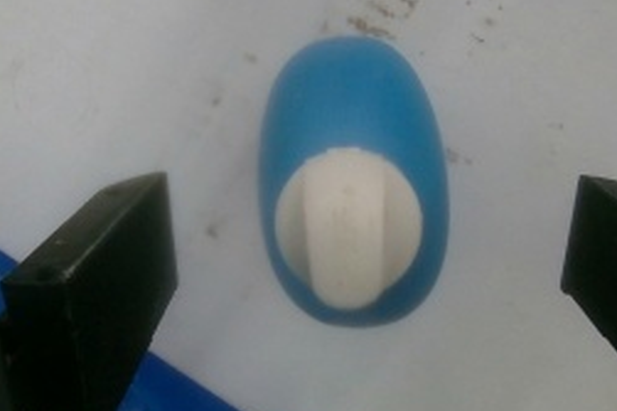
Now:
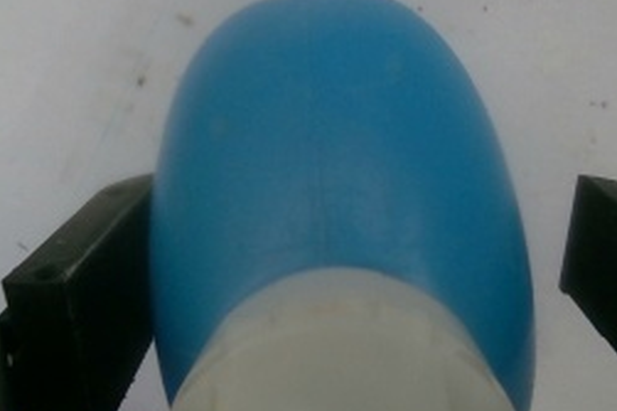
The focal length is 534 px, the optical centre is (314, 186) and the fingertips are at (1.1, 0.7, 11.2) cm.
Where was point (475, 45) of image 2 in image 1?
[463, 80]
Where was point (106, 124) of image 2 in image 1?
[189, 131]
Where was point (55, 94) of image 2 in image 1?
[153, 109]
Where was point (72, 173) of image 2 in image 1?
[162, 166]
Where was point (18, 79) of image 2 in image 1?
[127, 98]
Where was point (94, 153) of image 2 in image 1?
[179, 152]
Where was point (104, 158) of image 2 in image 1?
[186, 156]
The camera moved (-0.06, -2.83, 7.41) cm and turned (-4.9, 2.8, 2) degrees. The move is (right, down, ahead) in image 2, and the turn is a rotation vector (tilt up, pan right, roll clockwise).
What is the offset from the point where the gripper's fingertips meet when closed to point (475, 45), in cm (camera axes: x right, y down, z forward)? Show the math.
Same point in image 1: (463, 80)
Lens distortion: small
Without the rotation = (463, 80) rotated by (4.9, -2.8, -2) degrees = (433, 28)
Shift in x = 433 - 475 = -42 px
Pixels from centre = 433 - 314 = 119 px
Depth = (focal length * move right - pixels from centre * move ahead) / shift = (534 * (-0.06) - 119 * 7.41) / (-42) = (-32.04 - 881.79) / (-42) = -913.83 / (-42) = 21.8 cm
Right of the camera = (x - centre x) * depth / focal length = (475 - 314) * 21.8 / 534 = 6.6 cm
Down from the camera = (y - centre y) * depth / focal length = (45 - 186) * 21.8 / 534 = -5.8 cm
From the fingertips = (right, down, depth) - fingertips = (6.6, -5.8, 21.8) - (1.1, 0.7, 11.2) = (5.5, -6.5, 10.6) cm
Between the fingers? no
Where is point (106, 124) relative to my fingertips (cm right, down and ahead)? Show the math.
Same point in image 1: (189, 131)
Lens distortion: small
Without the rotation = (189, 131) rotated by (4.9, -2.8, -2) degrees = (157, 88)
Shift in x = 157 - 106 = 51 px
Pixels from centre = 157 - 314 = -157 px
Depth = (focal length * move right - pixels from centre * move ahead) / shift = (534 * (-0.06) - (-157) * 7.41) / 51 = (-32.04 - (-1163.37)) / 51 = 1131.33 / 51 = 22.2 cm
Right of the camera = (x - centre x) * depth / focal length = (106 - 314) * 22.2 / 534 = -8.6 cm
Down from the camera = (y - centre y) * depth / focal length = (124 - 186) * 22.2 / 534 = -2.6 cm
From the fingertips = (right, down, depth) - fingertips = (-8.6, -2.6, 22.2) - (1.1, 0.7, 11.2) = (-9.7, -3.3, 11.0) cm
Between the fingers? no
